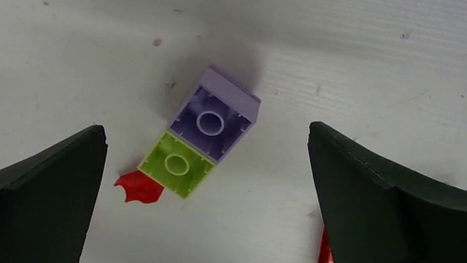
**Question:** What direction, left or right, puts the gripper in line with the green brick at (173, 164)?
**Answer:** left

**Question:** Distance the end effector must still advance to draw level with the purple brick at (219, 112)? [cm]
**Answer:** 1.9

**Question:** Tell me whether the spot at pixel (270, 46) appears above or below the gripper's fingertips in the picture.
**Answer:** above

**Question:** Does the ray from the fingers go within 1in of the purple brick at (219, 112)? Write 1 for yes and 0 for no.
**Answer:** 1

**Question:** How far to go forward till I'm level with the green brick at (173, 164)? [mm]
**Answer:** 9

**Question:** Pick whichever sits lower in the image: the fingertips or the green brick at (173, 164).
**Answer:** the green brick at (173, 164)

